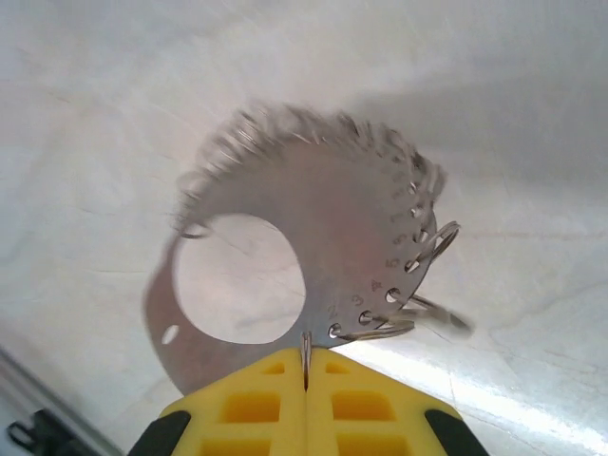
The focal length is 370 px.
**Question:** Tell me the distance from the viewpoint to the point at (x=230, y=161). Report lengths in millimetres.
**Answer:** Approximately 235 mm.

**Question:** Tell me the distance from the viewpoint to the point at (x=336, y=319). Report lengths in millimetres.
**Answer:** Approximately 205 mm.

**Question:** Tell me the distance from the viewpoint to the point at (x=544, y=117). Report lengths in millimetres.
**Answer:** Approximately 147 mm.

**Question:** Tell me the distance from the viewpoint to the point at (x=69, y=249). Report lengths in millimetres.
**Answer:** Approximately 353 mm.

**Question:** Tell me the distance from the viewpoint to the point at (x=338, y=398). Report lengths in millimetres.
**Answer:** Approximately 71 mm.

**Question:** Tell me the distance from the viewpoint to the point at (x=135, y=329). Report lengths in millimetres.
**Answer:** Approximately 308 mm.

